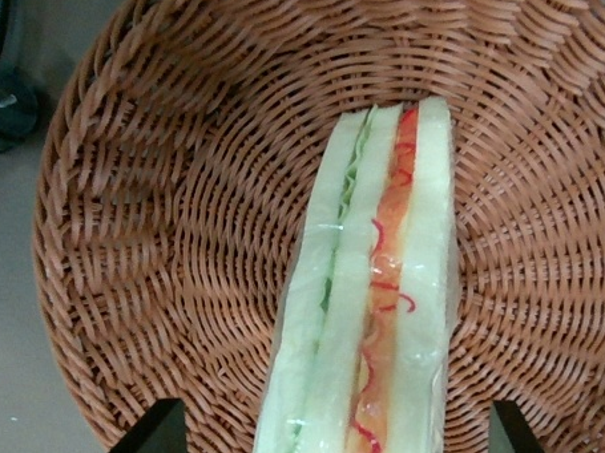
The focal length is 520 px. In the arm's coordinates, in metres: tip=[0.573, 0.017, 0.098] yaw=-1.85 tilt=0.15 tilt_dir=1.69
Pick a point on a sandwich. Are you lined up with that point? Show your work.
Sandwich: pixel (363, 343)
Where the gripper would land: (341, 407)
Gap right in the picture ≈ 0.009 m
Gap up in the picture ≈ 0.024 m
Picture right, in the arm's axes = (cos(yaw), sin(yaw)) = (cos(-1.85), sin(-1.85)) = (-0.276, -0.961)
Picture up, in the arm's axes = (-sin(yaw), cos(yaw)) = (0.961, -0.276)
Move = gap right × picture right + gap up × picture up = 0.009 × (-0.276, -0.961) + 0.024 × (0.961, -0.276) = (0.021, -0.015) m
Target = tip + move = (0.573, 0.017) + (0.021, -0.015) = (0.594, 0.002) m
Length of the move = √(0.021² + (-0.015)²) = 0.026 m
Lined up (within 0.02 m)? 0.026 ≥ 0.02, so no
